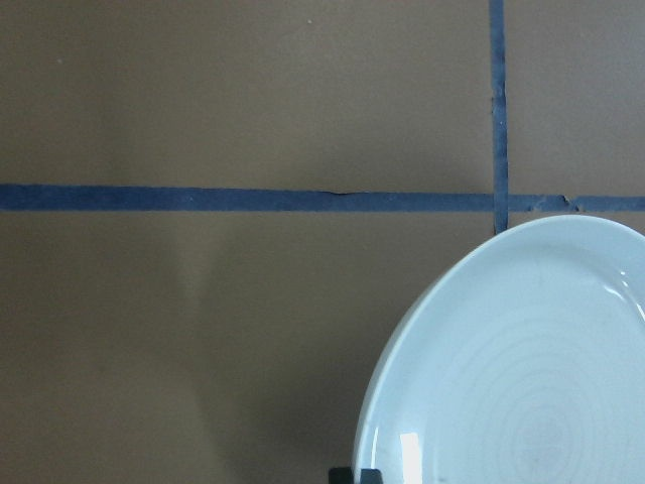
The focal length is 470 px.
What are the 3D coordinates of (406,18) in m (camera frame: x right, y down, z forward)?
(0.042, -0.113, 0.234)

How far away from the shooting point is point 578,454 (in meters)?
0.21

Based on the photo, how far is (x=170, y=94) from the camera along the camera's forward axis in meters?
0.19

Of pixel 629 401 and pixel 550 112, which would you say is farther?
pixel 550 112

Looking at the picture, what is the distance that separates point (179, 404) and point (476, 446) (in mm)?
123

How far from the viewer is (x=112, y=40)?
0.18 meters

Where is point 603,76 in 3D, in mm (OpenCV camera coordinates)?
(172, -103, 286)

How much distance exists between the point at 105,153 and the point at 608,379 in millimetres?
238

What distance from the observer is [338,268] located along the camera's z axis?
0.22 metres

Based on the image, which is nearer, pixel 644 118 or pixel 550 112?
pixel 550 112

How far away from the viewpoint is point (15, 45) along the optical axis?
0.562 ft

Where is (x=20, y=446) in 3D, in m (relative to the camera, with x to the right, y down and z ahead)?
(-0.112, 0.074, 0.172)

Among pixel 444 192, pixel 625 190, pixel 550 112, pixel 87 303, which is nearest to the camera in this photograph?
pixel 87 303

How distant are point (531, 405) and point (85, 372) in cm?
18.3

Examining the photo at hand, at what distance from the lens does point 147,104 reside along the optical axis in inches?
7.42

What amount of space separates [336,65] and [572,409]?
0.621ft

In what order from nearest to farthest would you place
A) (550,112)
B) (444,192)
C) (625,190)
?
(444,192) → (550,112) → (625,190)

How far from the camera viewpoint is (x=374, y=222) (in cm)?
22.7

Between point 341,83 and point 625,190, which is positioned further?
point 625,190

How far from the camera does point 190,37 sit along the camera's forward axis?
195mm

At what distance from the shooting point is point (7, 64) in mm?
170

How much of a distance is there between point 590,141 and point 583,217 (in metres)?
0.12

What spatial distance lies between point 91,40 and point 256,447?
0.591 feet
